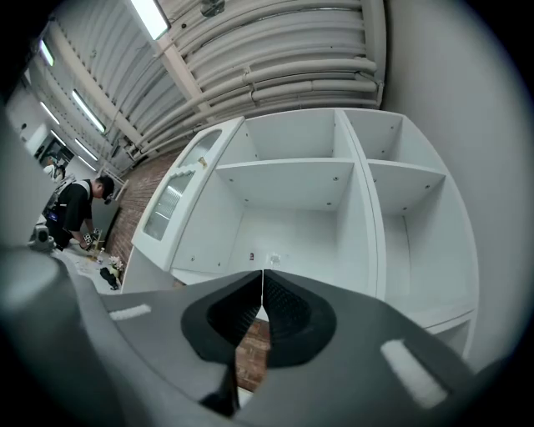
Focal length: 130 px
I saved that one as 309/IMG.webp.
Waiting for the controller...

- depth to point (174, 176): 43.8 cm
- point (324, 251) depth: 39.5 cm
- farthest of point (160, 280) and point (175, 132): point (175, 132)
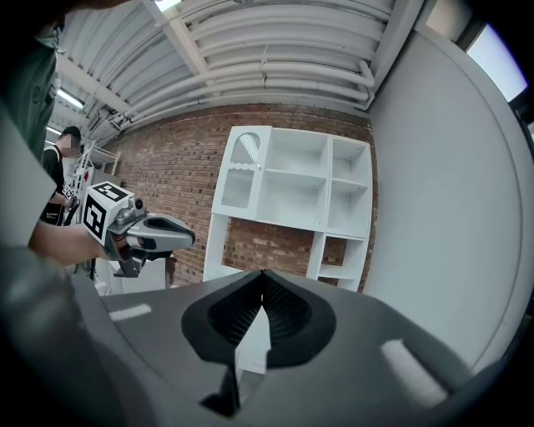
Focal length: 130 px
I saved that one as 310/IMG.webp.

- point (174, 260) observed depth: 116.5 cm
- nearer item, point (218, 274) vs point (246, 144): point (246, 144)
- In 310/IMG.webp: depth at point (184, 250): 115.5 cm
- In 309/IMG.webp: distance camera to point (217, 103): 98.5 cm
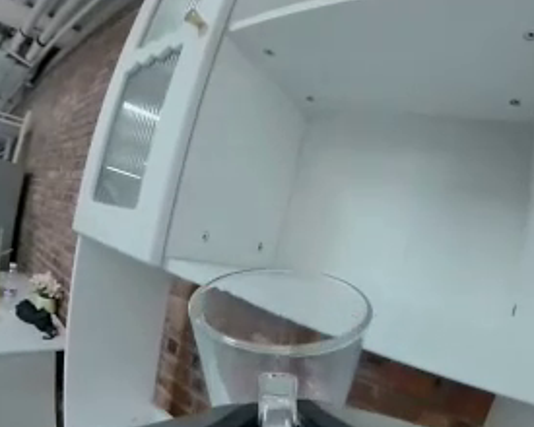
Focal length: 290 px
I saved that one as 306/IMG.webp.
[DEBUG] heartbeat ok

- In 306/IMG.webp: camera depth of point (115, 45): 149.7 cm
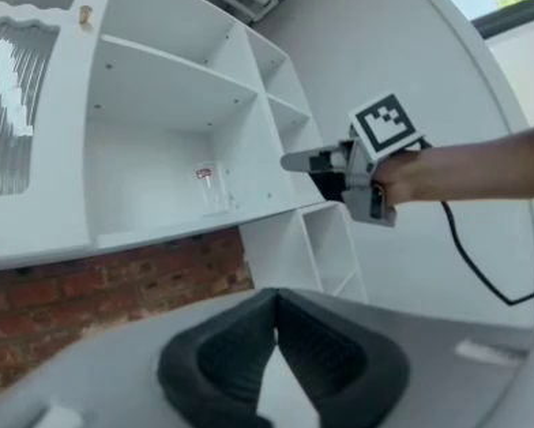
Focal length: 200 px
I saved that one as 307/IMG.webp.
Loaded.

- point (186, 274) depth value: 57.0 cm
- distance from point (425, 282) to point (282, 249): 74.6 cm
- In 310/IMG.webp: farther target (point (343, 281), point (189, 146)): point (189, 146)
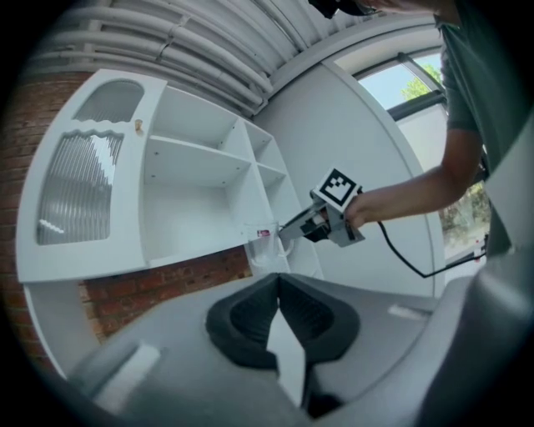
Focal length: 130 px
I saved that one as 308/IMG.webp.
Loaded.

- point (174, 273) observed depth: 41.0 cm
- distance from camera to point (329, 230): 24.1 cm
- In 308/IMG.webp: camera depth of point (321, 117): 88.1 cm
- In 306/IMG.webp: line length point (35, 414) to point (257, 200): 132.0 cm
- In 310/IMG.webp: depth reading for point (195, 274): 111.6 cm
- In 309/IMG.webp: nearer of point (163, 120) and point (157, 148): point (163, 120)
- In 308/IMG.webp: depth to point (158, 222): 37.5 cm
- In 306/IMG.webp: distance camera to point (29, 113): 257.8 cm
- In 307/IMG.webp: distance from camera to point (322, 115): 97.4 cm
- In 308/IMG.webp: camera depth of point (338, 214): 20.3 cm
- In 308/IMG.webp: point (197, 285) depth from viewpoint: 46.2 cm
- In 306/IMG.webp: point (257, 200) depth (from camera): 47.3 cm
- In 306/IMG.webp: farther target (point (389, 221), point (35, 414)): point (35, 414)
